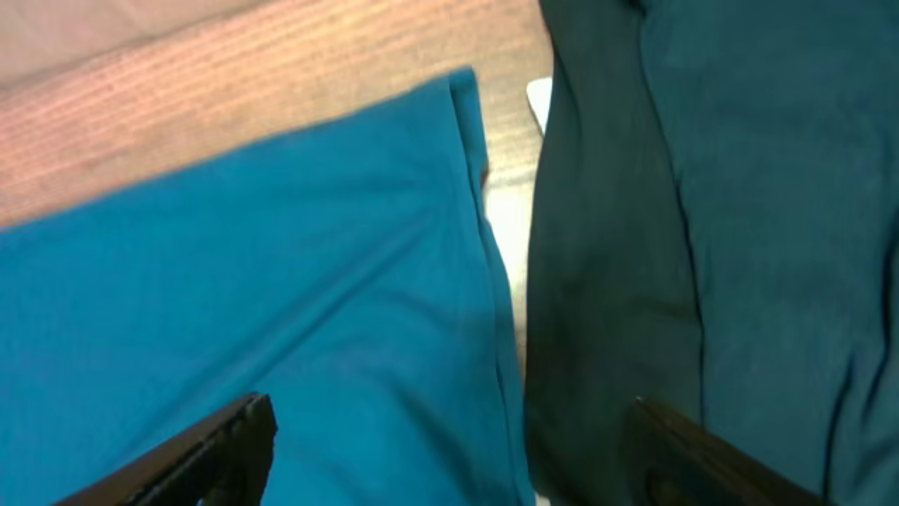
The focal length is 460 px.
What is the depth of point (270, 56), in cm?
31.4
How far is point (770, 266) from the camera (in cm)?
24.4
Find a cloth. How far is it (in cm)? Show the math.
Pixel: (613, 316)
Edges: (530, 252), (689, 254)
Size in pixels = √((689 − 530)² + (254 − 252)²) = 159 px
Physical size ≈ 8.8 cm
Distance = focal length × physical size ÷ size in pixels = 460 × 8.8 ÷ 159 = 25.5 cm
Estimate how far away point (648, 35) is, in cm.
26.4
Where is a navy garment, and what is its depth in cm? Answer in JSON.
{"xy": [773, 70], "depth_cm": 25.1}
